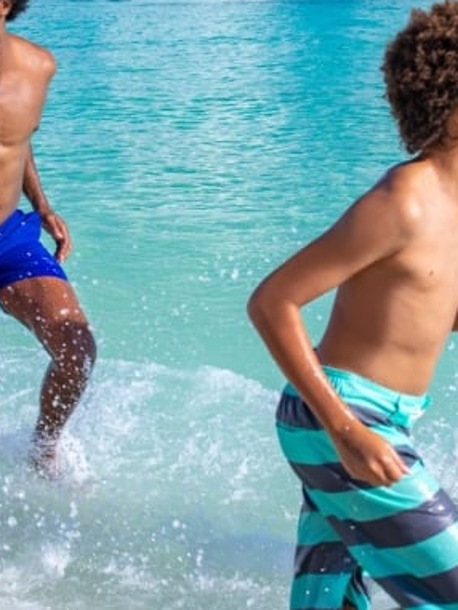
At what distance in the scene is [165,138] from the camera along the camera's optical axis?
1663cm

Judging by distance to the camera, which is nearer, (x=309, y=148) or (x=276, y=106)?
(x=309, y=148)

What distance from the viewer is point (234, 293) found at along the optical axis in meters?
8.43

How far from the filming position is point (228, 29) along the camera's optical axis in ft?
130

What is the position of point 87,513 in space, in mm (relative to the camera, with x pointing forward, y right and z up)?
(5188, -567, -832)

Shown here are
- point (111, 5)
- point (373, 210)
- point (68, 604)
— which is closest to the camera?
point (373, 210)

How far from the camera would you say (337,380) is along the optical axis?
2.94 m

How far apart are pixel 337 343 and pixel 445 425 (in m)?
3.14

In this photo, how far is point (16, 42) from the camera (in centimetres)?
526

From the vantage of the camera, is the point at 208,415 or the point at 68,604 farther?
the point at 208,415

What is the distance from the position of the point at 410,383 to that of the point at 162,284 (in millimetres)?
5753

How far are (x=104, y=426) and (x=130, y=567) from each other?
4.69 ft

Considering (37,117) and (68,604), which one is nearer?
(68,604)

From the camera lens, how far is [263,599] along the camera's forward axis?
4387mm

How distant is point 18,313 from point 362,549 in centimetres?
266

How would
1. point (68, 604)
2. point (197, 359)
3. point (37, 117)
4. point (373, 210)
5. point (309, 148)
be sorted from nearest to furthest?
point (373, 210) < point (68, 604) < point (37, 117) < point (197, 359) < point (309, 148)

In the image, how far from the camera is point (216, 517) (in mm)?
5072

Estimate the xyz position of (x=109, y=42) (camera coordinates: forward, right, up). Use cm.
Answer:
(3696, -345, 759)

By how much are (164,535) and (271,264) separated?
15.1 ft

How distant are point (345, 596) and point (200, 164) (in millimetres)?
11399

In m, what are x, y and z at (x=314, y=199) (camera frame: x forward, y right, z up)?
(11.95, 0.80, 0.99)

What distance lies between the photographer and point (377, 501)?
2.85 metres

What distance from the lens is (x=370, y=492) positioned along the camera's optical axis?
285cm
